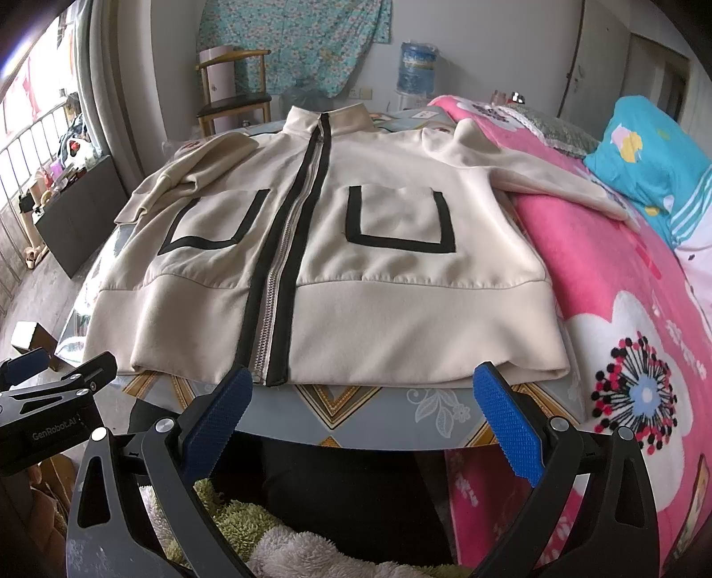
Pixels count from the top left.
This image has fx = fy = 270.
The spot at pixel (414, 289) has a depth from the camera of 21.2 centimetres.
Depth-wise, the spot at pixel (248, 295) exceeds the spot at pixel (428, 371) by 2.7 centimetres.
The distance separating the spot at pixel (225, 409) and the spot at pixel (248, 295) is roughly 13.1 centimetres.
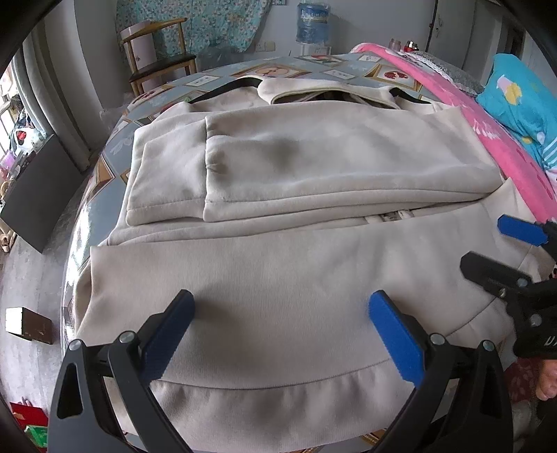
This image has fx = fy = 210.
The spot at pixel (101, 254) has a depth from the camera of 11.4 centimetres.
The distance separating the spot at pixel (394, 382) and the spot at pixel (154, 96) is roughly 54.3 centimetres.
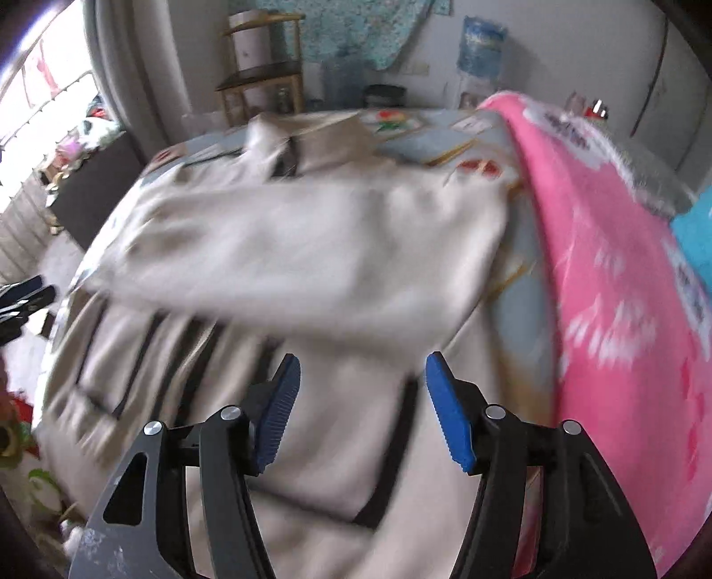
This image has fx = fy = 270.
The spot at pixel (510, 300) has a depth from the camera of 20.2 centimetres.
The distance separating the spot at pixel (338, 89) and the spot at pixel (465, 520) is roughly 186.8 centimetres.
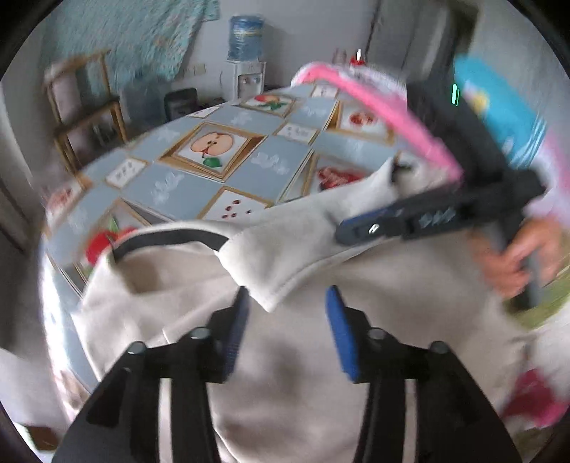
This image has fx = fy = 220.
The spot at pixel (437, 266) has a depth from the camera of 19.8 centimetres.
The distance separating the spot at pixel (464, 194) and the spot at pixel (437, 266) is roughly 14.3 centimetres.
